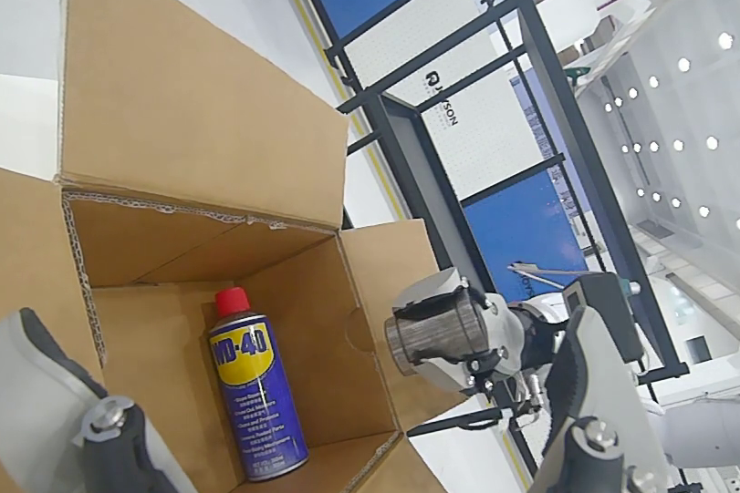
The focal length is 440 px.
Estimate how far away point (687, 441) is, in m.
0.561
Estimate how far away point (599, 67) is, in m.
5.215
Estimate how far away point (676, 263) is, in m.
5.397
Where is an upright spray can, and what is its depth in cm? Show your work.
Position in the image: (255, 396)
Edges: (222, 392), (286, 373)
Apparent span = sqrt((286 - 222)^2 + (392 - 373)^2) = 67 px
Actual span ≈ 6.6 cm
Distance = focal length * actual span / apparent span = 440 * 6.6 / 67 = 43.3 cm
